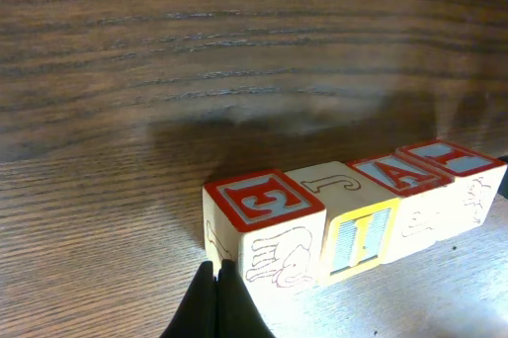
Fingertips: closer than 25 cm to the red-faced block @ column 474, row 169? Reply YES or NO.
YES
